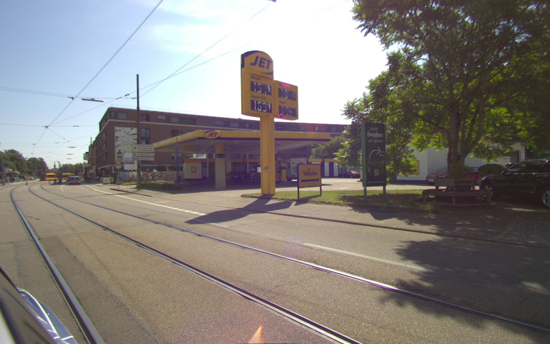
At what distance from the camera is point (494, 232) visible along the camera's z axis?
654 cm

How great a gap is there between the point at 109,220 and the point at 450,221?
10.6 metres

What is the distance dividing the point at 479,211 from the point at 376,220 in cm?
345

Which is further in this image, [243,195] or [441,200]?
[243,195]

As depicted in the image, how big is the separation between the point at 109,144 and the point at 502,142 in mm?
73577

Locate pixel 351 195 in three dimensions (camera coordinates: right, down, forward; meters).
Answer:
(3.96, 1.16, 14.09)

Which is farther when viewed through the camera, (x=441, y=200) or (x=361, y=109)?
(x=361, y=109)

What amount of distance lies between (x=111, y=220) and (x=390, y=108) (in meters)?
14.3

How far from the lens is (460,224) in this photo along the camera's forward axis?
7.43 metres

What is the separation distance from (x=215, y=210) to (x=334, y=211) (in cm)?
491

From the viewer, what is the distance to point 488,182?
40.5ft

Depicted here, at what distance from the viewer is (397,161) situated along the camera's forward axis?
1468 centimetres

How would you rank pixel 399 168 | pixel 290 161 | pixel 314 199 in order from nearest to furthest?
pixel 314 199, pixel 399 168, pixel 290 161

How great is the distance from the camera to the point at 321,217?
30.8 ft

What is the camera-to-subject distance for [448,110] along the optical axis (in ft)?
39.0

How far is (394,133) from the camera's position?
558 inches

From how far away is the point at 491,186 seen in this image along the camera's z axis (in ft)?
39.9

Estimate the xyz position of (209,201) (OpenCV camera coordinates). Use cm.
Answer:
(-346, 170, 1624)

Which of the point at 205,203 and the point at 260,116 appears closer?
the point at 205,203

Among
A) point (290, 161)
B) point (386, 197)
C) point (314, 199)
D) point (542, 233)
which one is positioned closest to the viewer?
point (542, 233)

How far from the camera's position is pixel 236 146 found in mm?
37458

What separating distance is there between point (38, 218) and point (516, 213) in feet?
52.5

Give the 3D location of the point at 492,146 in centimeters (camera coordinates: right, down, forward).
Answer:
(1114, -120, 1438)
